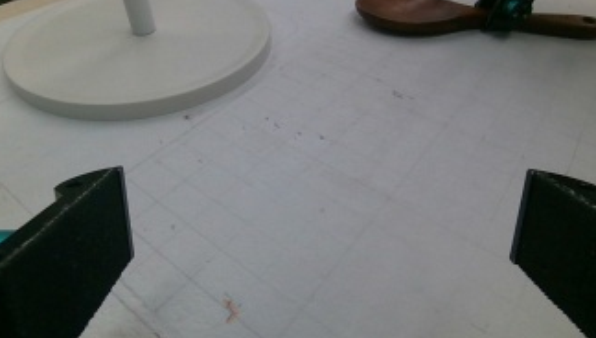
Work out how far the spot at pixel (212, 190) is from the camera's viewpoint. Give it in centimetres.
About 21 centimetres
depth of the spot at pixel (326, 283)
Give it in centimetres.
About 18 centimetres
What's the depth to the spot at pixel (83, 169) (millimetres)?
About 222 millimetres
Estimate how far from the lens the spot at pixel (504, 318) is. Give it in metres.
About 0.17 metres
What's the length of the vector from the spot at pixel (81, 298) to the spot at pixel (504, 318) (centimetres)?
About 16 centimetres
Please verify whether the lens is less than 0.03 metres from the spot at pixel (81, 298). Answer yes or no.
No
